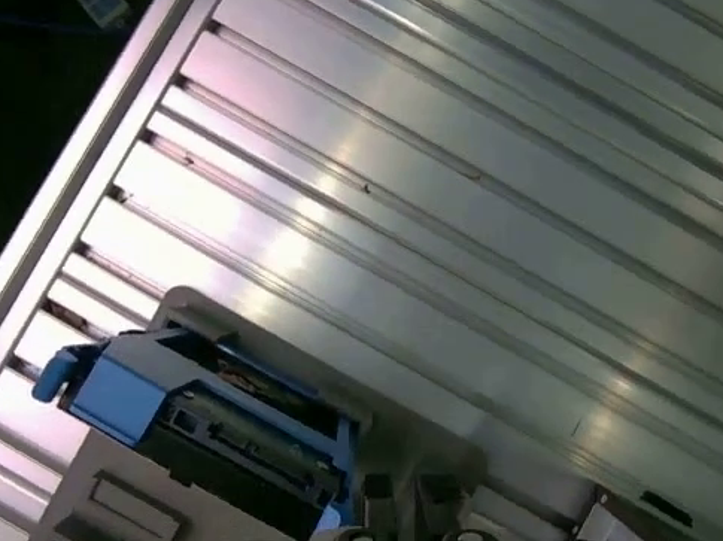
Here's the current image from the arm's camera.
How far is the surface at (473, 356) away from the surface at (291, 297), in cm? ~11.7 centimeters
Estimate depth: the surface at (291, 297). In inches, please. Somewhere near 14.3 inches.
